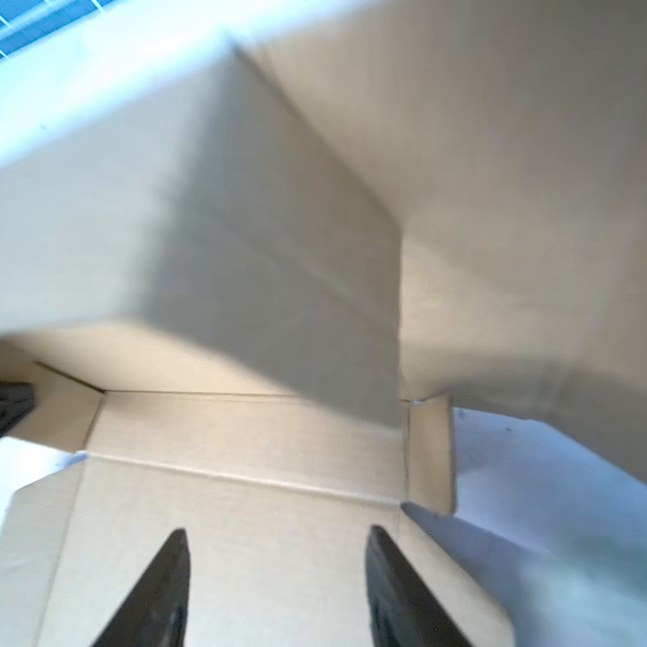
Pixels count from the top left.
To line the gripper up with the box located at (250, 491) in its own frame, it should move 0.9 centimetres to the left and 5.7 centimetres down.
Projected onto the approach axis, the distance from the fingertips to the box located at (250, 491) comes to 6.8 centimetres.
